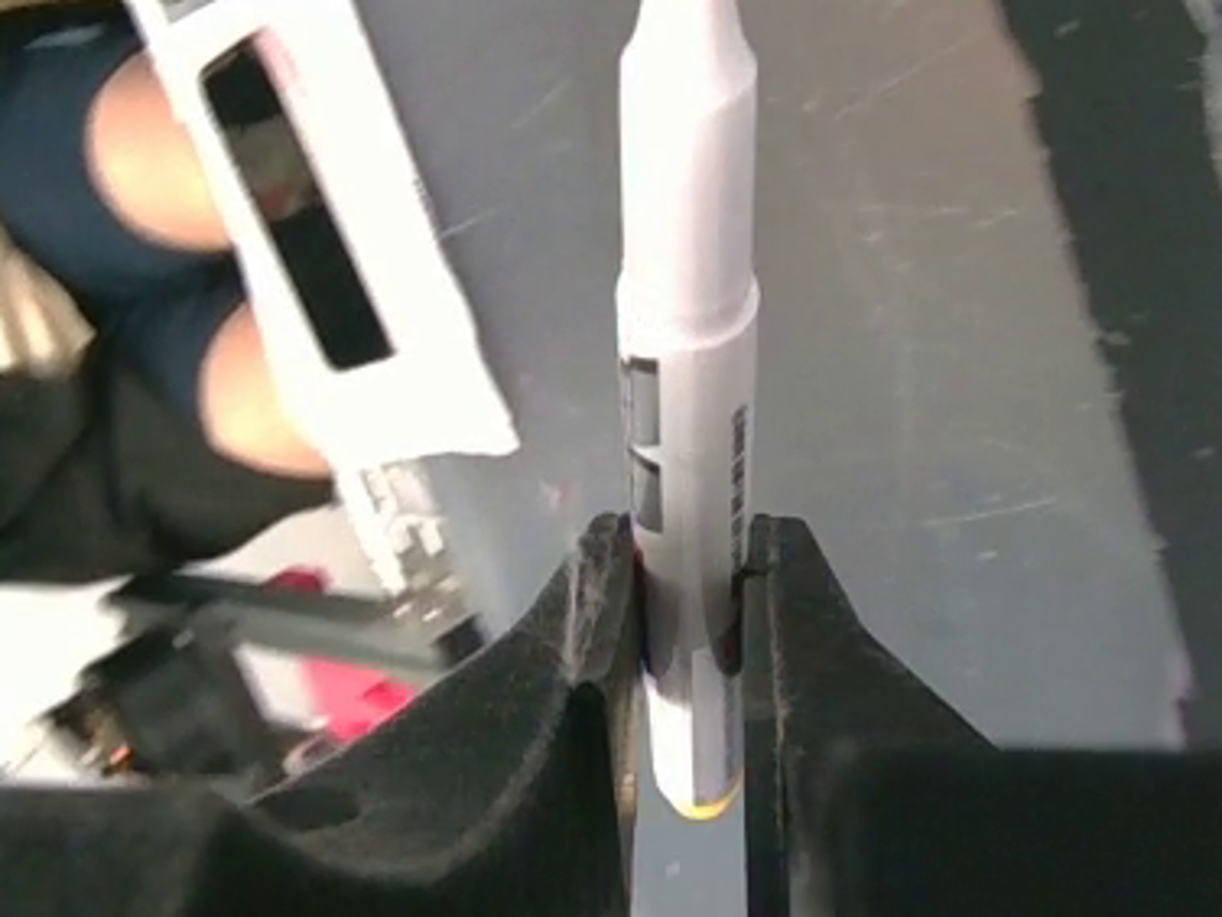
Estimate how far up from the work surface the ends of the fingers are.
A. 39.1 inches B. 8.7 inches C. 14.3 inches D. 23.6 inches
B.
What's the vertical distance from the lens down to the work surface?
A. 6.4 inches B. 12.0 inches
B.
